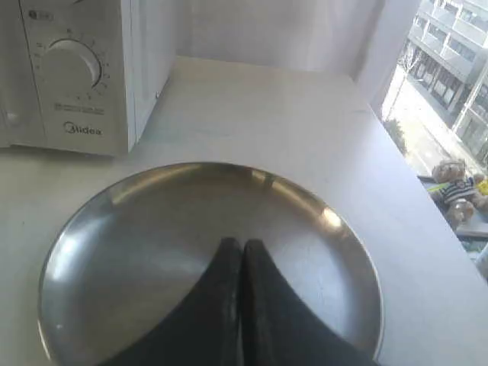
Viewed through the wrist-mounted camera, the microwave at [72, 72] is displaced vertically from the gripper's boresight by 34 mm up.
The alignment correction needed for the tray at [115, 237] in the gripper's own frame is 107 mm left and 98 mm down.
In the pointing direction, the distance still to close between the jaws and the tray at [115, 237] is 182 mm.
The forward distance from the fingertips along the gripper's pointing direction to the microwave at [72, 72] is 236 mm.
